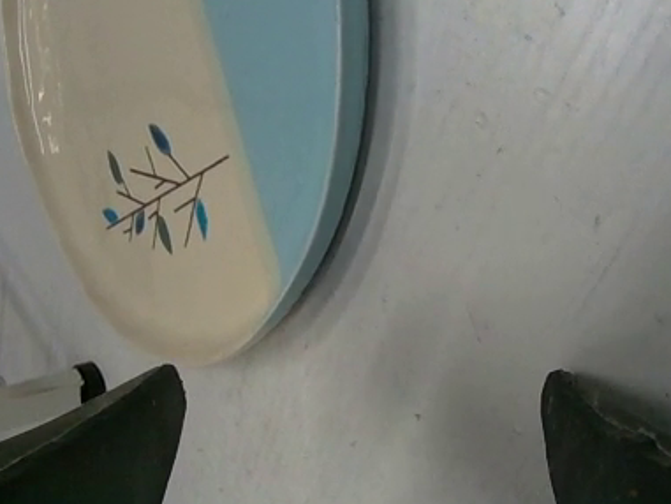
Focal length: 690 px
Prompt: Kindly provide the distance between the surface at [55, 367] and the surface at [125, 312]. [m]
Response: 0.121 m.

Prompt: Kindly provide the distance between the surface at [557, 455] and the surface at [67, 372]. [m]
Response: 0.255 m.

Prompt: Kindly provide the distance between the surface at [122, 244] and the surface at [240, 122]. [m]
Response: 0.095 m.

Prompt: Tell me the distance between the camera and the surface at [55, 367]. [m]
Response: 0.371 m.

Prompt: Is the camera more than 0.1 m away from the surface at [125, 312]?
Response: Yes.

Prompt: Where along the depth axis is the surface at [67, 372], counting from the camera in m?
Response: 0.326 m.

Prompt: Which one is farther, camera-wise: the surface at [117, 300] or the surface at [557, 455]?
Response: The surface at [117, 300].

